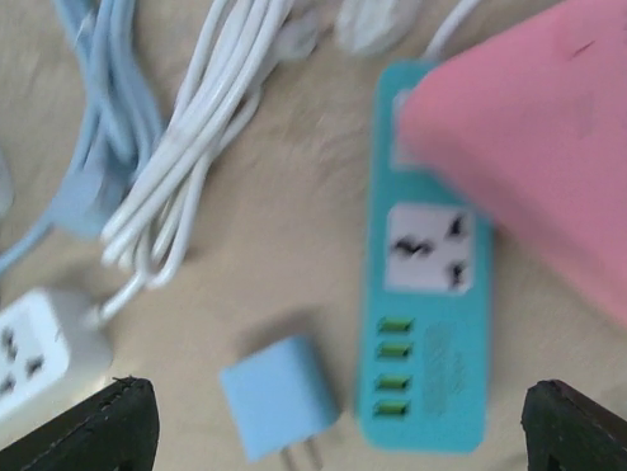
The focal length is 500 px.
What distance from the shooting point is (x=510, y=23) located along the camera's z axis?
0.790 ft

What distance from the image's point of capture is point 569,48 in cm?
18.3

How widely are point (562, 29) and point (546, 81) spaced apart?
0.022m

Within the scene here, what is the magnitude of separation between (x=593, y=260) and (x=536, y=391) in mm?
104

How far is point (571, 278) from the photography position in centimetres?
19.1

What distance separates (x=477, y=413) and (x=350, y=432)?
0.066 metres

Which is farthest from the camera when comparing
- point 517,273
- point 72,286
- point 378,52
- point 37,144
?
point 37,144

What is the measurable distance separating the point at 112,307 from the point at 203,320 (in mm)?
50

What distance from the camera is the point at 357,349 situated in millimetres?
235

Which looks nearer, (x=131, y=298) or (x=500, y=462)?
(x=500, y=462)

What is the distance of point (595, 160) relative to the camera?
6.85 inches

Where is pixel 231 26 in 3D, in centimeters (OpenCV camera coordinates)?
(-3.9, -10.2, 24.2)

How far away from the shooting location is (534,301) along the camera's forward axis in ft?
0.707

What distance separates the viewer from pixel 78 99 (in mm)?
316

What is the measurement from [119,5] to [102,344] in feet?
0.635

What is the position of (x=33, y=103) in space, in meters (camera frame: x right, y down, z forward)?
(-0.180, -0.085, 0.326)

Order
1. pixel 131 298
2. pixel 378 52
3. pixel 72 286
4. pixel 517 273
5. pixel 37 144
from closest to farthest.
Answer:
pixel 517 273 → pixel 378 52 → pixel 131 298 → pixel 72 286 → pixel 37 144

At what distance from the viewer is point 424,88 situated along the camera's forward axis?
0.184 m

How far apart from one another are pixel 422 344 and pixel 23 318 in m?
0.201

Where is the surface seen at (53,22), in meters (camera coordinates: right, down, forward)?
(-0.172, -0.141, 0.335)

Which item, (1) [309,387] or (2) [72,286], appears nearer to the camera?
(1) [309,387]

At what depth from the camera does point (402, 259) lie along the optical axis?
197 mm

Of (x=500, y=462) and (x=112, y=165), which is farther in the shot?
(x=112, y=165)
